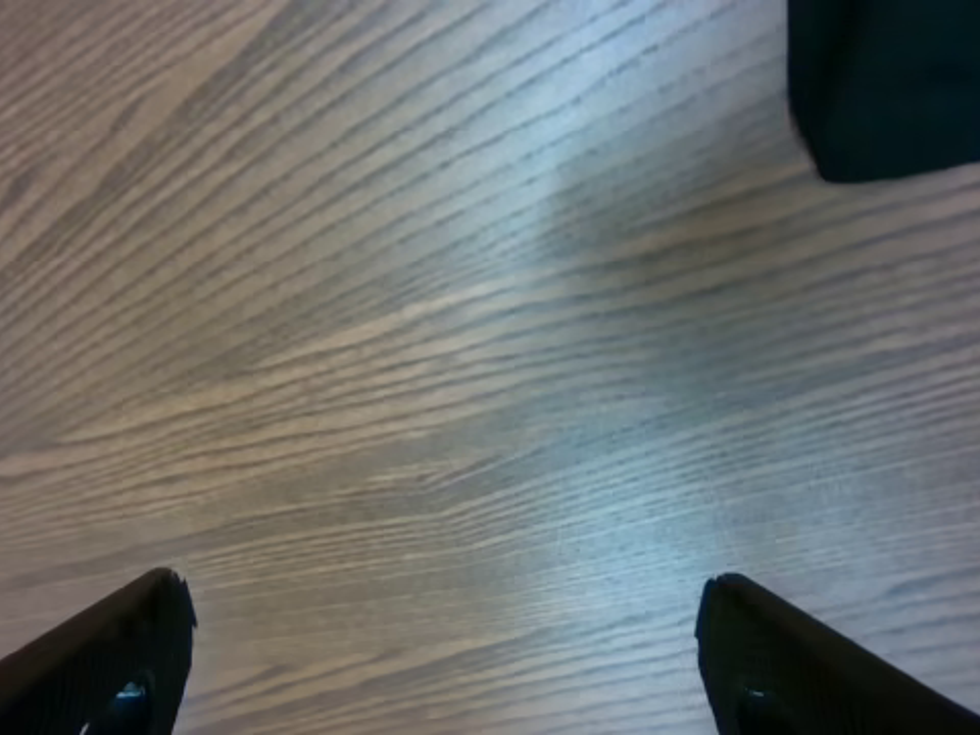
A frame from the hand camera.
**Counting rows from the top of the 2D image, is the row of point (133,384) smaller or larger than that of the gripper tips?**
The row number is smaller for point (133,384).

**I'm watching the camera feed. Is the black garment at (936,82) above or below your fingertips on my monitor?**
In the photo, the black garment at (936,82) is above the fingertips.

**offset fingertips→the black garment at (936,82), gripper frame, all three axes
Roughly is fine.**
In gripper coordinates, the offset from the fingertips to the black garment at (936,82) is 5 inches to the right, 3 inches up and 5 inches forward.

